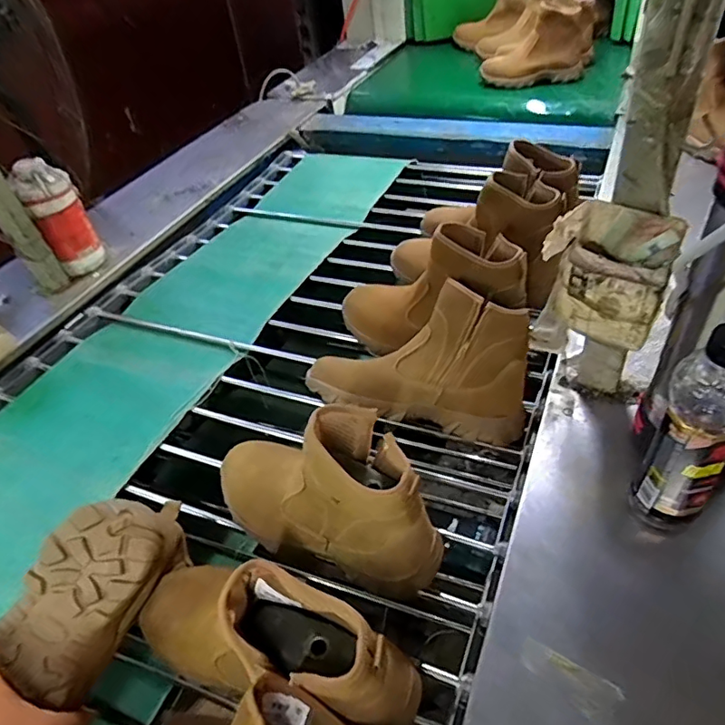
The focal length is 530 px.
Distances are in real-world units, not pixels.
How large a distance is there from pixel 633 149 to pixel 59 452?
76.9 centimetres

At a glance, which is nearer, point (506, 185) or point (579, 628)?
point (579, 628)

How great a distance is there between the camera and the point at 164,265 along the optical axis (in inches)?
43.42

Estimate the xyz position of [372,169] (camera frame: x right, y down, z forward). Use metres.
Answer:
(0.029, -0.473, 1.333)

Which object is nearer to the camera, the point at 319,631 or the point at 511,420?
the point at 319,631

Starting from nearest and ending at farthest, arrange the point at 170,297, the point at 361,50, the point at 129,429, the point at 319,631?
the point at 319,631
the point at 129,429
the point at 170,297
the point at 361,50

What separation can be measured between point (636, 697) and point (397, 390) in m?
0.398

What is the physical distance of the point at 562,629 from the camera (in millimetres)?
456

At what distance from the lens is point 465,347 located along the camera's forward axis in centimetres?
64.0

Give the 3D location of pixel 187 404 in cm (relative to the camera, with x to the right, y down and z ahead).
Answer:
(-25.1, 6.2, 78.5)

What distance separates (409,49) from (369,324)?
5.485ft

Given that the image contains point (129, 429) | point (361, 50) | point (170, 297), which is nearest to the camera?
point (129, 429)

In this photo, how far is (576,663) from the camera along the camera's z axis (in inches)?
17.06

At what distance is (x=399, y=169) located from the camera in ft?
4.282

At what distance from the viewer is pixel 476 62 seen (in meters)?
1.839

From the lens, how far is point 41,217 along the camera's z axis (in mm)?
939

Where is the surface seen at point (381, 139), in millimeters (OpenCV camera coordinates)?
(57, -593, 1442)

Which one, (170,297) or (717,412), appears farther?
(170,297)

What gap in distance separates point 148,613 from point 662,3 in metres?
0.654

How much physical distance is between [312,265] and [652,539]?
0.743 m

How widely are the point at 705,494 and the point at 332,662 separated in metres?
0.377

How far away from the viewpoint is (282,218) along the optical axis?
119.5 centimetres

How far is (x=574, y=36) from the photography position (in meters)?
1.588
